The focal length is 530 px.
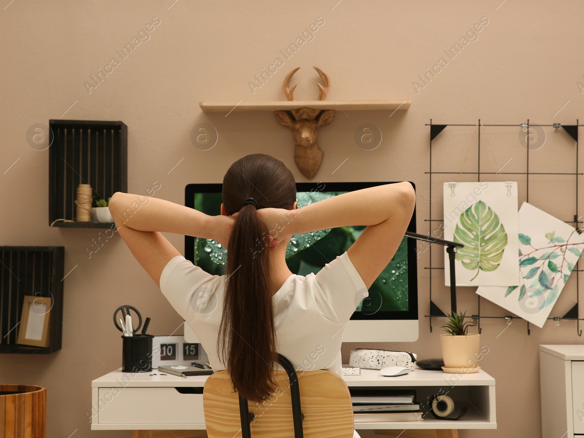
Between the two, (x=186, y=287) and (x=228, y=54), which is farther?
(x=228, y=54)

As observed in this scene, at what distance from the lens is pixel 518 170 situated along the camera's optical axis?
233cm

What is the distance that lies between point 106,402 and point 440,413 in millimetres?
1163

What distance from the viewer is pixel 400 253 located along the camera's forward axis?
2075 mm

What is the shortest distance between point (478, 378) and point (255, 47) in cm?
166

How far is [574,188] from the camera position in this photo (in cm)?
233

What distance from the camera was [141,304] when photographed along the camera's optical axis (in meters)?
2.32

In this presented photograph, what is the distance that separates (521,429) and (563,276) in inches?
26.8

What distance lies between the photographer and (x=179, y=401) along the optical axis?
182cm

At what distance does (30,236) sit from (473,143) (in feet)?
6.62

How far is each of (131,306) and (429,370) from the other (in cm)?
127

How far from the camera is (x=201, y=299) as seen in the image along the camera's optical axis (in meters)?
1.01

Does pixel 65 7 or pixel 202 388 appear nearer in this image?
pixel 202 388

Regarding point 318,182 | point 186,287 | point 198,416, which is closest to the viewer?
point 186,287

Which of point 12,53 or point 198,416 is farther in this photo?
point 12,53

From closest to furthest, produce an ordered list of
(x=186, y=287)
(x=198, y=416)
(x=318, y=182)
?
(x=186, y=287) → (x=198, y=416) → (x=318, y=182)

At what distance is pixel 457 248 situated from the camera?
2.30 m

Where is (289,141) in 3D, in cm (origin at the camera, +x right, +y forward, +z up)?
(-1, 235, 35)

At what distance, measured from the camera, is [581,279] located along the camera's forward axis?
7.55 ft

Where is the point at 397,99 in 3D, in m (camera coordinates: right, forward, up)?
(0.45, 2.25, 0.51)

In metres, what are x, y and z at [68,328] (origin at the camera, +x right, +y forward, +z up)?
(-0.99, 2.31, -0.49)

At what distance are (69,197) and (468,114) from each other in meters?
1.83

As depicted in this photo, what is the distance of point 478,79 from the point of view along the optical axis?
2.36 m
